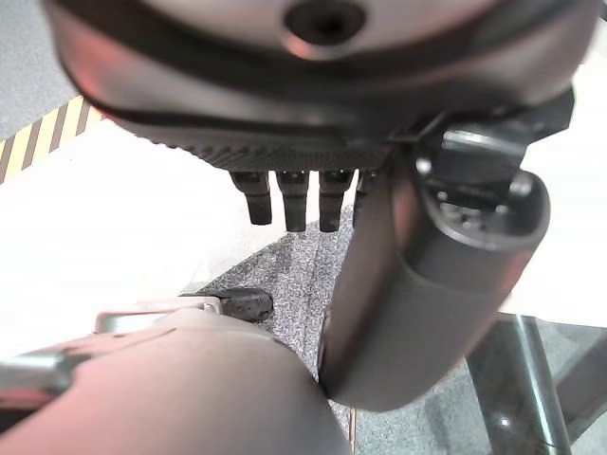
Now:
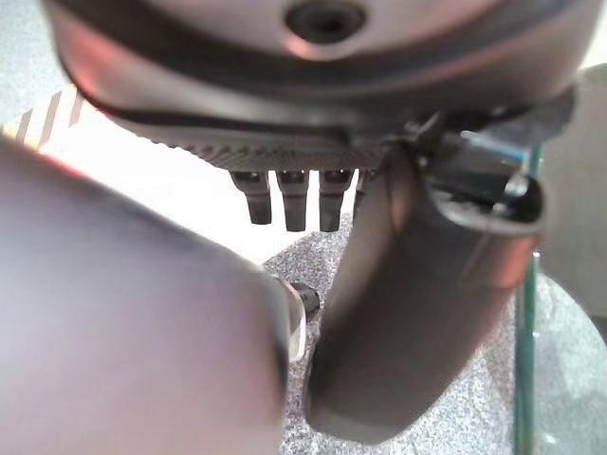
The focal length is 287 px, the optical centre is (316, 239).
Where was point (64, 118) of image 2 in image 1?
[45, 144]
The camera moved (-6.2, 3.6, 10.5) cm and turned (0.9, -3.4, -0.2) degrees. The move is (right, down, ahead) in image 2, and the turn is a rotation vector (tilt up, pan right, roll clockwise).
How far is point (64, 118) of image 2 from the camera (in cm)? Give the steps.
Match in image 1: (45, 144)
Lens distortion: small
Without the rotation = (45, 144) rotated by (-0.9, 3.4, 0.2) degrees = (77, 153)
Parallax in y = 153 − 118 = 35 px
Pixels from centre = 153 − 239 = -86 px
Depth = (focal length × move down − pixels from centre × move ahead) ÷ parallax = (287 × 3.6 − (-86) × 10.5) ÷ 35 = (1033.2 − (-903)) ÷ 35 = 1936.2 ÷ 35 = 55.3 cm
